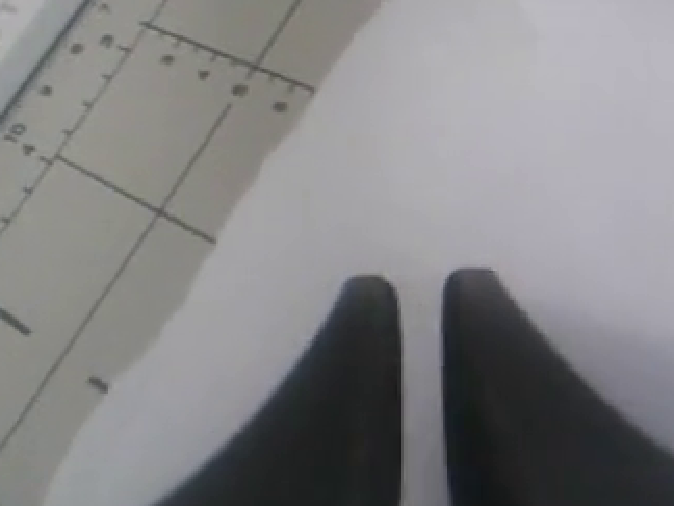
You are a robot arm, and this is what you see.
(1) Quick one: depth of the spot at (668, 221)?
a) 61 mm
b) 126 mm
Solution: b
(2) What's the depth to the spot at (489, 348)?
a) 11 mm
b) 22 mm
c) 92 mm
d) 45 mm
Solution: c
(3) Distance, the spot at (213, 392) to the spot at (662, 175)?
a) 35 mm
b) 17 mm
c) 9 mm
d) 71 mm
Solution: d
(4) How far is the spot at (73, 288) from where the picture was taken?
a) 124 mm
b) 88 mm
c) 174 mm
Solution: c
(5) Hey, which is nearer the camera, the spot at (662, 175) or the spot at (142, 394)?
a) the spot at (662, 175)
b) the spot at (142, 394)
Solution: a
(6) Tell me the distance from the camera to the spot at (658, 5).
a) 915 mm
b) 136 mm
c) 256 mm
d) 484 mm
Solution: b
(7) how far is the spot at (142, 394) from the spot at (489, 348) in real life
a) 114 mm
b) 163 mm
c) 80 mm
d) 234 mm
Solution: c
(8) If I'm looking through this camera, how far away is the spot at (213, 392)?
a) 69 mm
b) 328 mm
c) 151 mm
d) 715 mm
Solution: c
